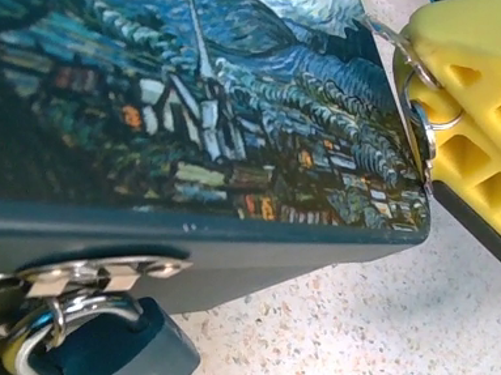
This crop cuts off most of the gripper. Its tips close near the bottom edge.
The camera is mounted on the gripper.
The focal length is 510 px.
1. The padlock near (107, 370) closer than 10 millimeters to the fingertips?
no
